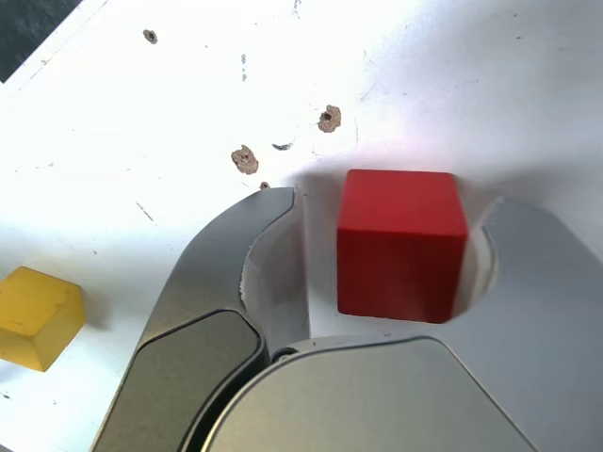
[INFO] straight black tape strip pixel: no straight black tape strip in view
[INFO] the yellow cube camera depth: 207 millimeters
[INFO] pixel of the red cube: (400,240)
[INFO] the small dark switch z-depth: not visible
